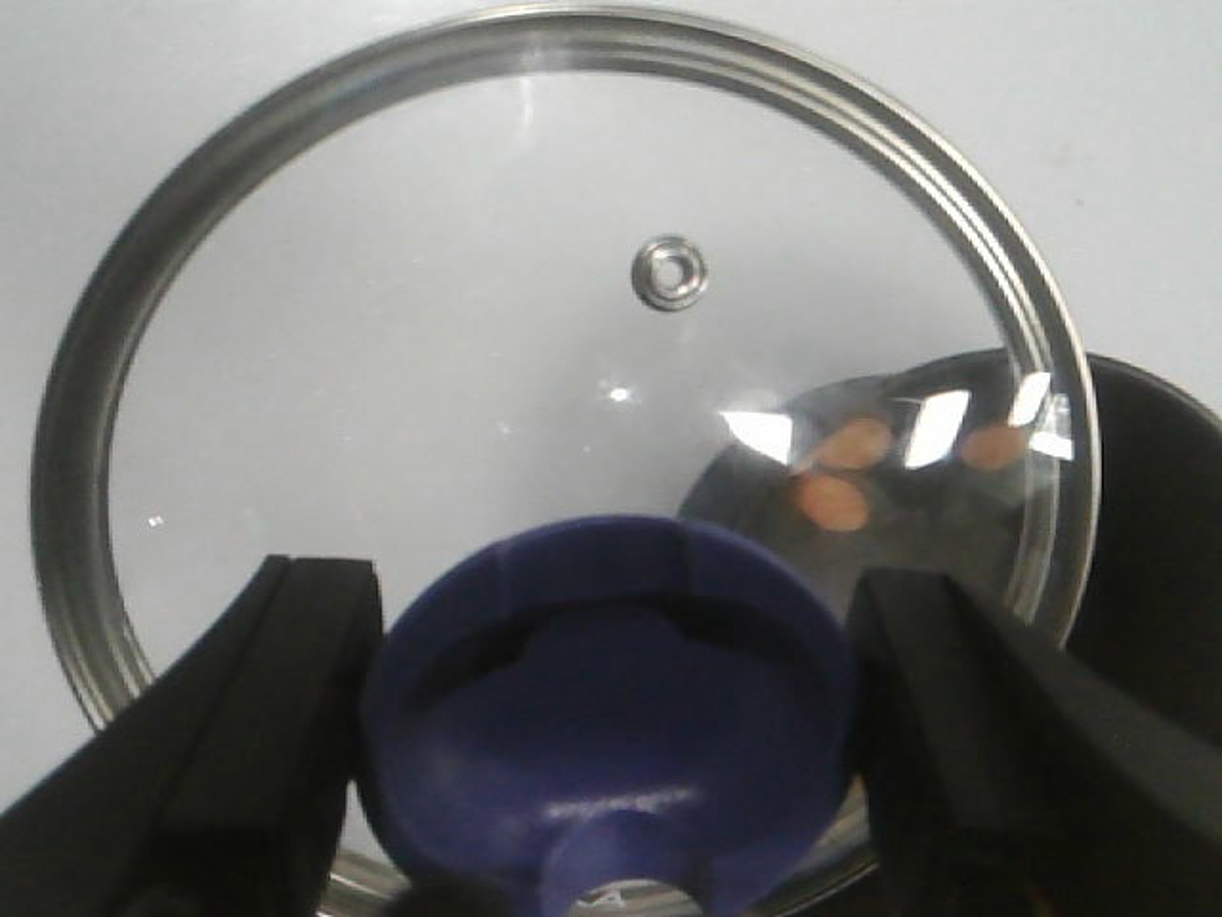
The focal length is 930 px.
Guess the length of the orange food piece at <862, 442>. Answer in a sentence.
Tip to tip, the orange food piece at <862, 442> measures about 2.1 cm.
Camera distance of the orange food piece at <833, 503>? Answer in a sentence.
The orange food piece at <833, 503> has a depth from the camera of 27.5 cm.
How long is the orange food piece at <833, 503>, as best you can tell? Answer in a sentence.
At its longest, the orange food piece at <833, 503> measures roughly 2.3 cm.
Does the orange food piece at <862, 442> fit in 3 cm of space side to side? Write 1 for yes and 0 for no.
1
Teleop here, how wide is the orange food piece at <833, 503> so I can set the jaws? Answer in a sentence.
A grasp on the orange food piece at <833, 503> requires a jaw opening of about 1.6 cm.
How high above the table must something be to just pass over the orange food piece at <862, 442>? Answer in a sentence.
The top of the orange food piece at <862, 442> is 5.6 cm above the table.
